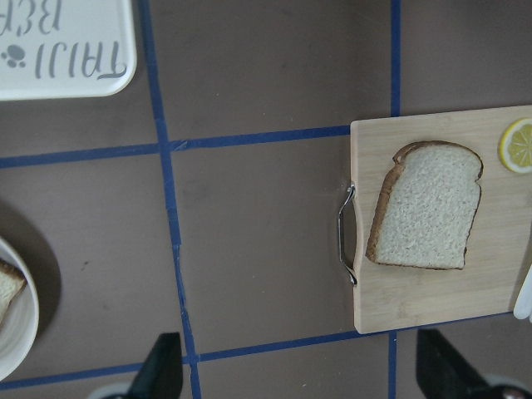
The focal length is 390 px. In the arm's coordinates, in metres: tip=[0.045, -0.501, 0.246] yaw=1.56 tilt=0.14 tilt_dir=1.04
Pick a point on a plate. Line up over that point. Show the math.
Plate: pixel (19, 326)
Spot straight below the gripper: (249, 212)
Gap right in the image ≈ -0.241 m
Gap up in the image ≈ -0.111 m
Image right, in the arm's axes = (cos(yaw), sin(yaw)) = (cos(1.56), sin(1.56)) = (0.011, 1.000)
Image up, in the arm's axes = (-sin(yaw), cos(yaw)) = (-1.000, 0.011)
Move = gap right × image right + gap up × image up = -0.241 × (0.011, 1.000) + (-0.111) × (-1.000, 0.011) = (0.108, -0.242) m
Goal = tip + move = (0.045, -0.501) + (0.108, -0.242) = (0.153, -0.743) m
Distance to move = √(0.108² + (-0.242)²) = 0.265 m
Lined up before moving (within 0.02 m)? 0.265 ≥ 0.02, so no
